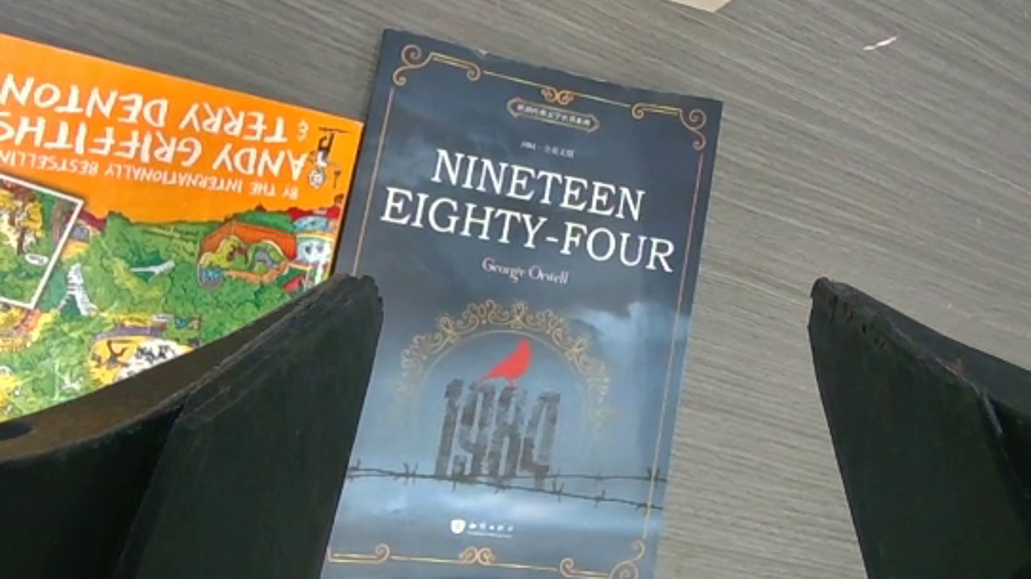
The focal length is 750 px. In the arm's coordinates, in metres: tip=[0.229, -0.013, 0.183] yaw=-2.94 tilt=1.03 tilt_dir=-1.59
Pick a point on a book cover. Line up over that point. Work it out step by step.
Book cover: at (171, 205)
Going straight down, the gripper lands at: (463, 288)
Gap right in the image ≈ -0.102 m
Gap up in the image ≈ 0.028 m
Image right, in the arm's axes = (cos(yaw), sin(yaw)) = (cos(-2.94), sin(-2.94)) = (-0.980, -0.200)
Image up, in the arm's axes = (-sin(yaw), cos(yaw)) = (0.200, -0.980)
Move = gap right * image right + gap up * image up = -0.102 * (-0.980, -0.200) + 0.028 * (0.200, -0.980) = (0.106, -0.007) m
Target = tip + move = (0.229, -0.013) + (0.106, -0.007) = (0.335, -0.020) m
Length of the move = sqrt(0.106^2 + (-0.007)^2) = 0.106 m
Lined up already (within 0.02 m)? 0.106 >= 0.02, so no
